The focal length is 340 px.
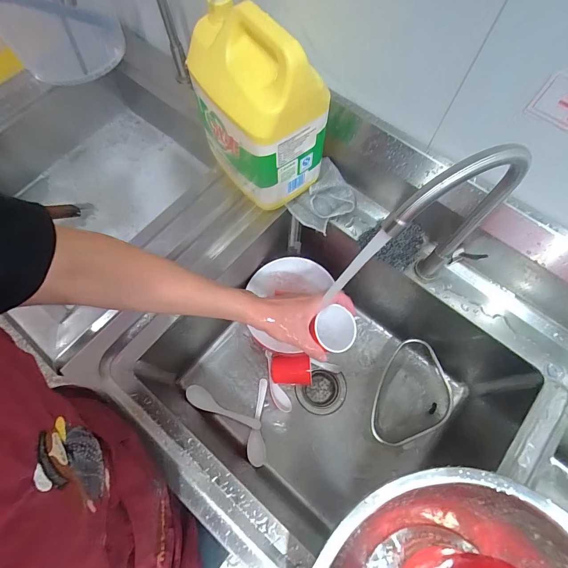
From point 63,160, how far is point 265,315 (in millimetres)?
743

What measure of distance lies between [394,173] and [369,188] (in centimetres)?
6.6

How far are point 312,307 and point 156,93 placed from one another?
63.7 cm

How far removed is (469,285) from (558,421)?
0.233m

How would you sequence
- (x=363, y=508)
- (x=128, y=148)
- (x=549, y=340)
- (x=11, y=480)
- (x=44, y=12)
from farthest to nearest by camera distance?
(x=128, y=148), (x=44, y=12), (x=549, y=340), (x=363, y=508), (x=11, y=480)

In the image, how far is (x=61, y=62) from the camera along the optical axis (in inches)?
28.20

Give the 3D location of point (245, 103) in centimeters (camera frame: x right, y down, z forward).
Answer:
(-4.7, -22.0, 42.1)

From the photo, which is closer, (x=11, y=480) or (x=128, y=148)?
(x=11, y=480)

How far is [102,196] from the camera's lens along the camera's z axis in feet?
2.707

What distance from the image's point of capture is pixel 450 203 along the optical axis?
22.28 inches

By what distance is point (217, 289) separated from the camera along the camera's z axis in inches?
16.92

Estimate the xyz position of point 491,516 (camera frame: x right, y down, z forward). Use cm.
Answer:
(25.4, 28.5, 42.1)

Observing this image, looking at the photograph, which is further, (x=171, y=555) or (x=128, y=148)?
(x=128, y=148)

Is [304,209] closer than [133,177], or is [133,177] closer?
[304,209]

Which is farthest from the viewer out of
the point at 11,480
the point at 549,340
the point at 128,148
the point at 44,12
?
the point at 128,148

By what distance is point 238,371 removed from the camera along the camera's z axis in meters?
0.765

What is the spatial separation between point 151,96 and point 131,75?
0.220ft

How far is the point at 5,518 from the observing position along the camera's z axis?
16.7 centimetres

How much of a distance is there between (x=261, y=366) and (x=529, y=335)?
0.509 metres

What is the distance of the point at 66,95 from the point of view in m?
0.902

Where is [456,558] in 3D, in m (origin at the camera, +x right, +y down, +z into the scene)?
(0.196, 0.312, 0.391)

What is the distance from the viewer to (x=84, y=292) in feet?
1.132

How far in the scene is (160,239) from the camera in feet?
1.967
